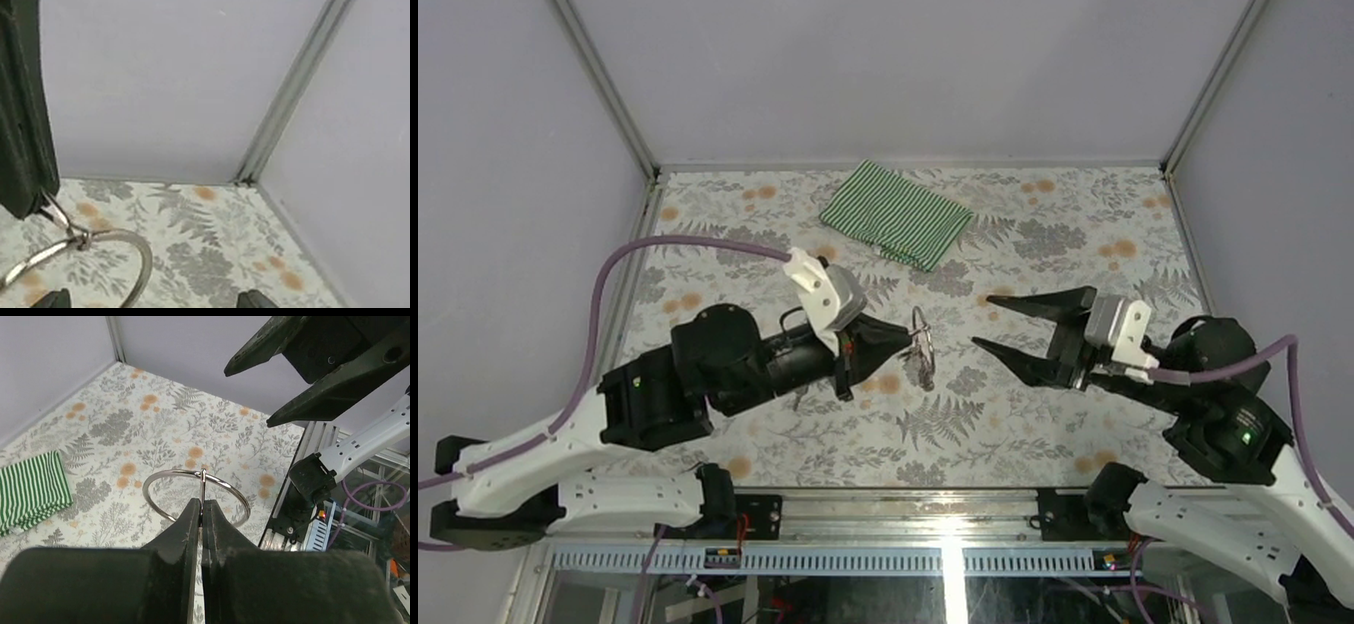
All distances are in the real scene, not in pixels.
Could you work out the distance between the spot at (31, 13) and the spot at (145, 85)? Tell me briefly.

Roughly 0.747 m.

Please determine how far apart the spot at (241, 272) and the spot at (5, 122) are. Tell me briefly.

Around 0.723 m, point to point.

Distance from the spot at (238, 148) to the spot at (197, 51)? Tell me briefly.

Around 0.238 m, point to point.

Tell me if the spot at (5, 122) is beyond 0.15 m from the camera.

Yes.

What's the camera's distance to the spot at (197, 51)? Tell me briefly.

0.955 m.

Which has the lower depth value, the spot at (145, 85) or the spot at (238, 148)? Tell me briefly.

The spot at (145, 85) is closer to the camera.

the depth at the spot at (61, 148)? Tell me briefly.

Around 0.954 m.

